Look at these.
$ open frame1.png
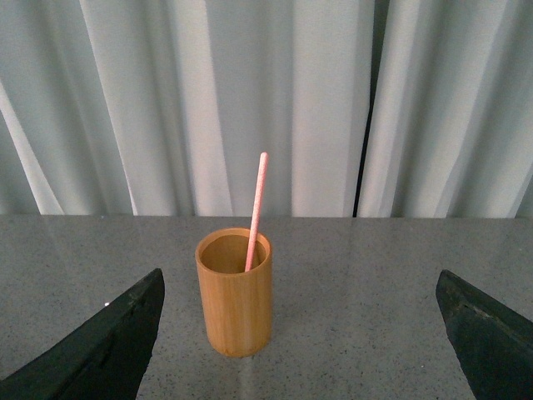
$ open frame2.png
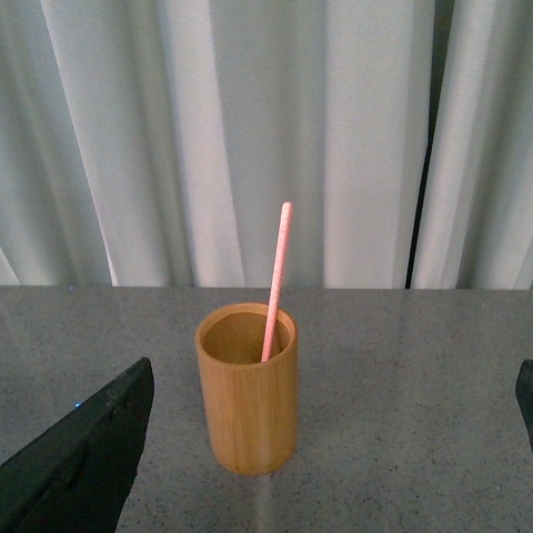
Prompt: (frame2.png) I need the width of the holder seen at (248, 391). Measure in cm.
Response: ~7.5 cm

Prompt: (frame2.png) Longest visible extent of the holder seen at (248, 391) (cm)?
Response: ~14.7 cm

